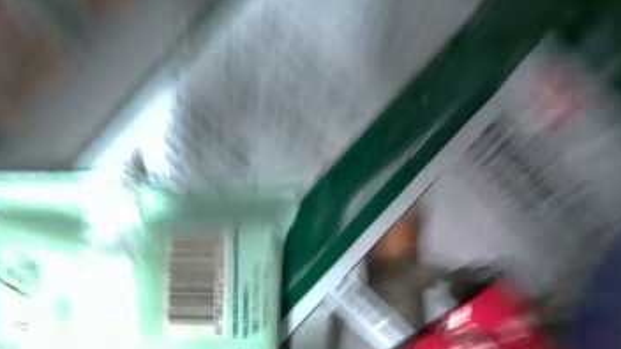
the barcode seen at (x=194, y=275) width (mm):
15
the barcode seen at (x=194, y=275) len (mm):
28
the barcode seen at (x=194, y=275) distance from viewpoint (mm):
159
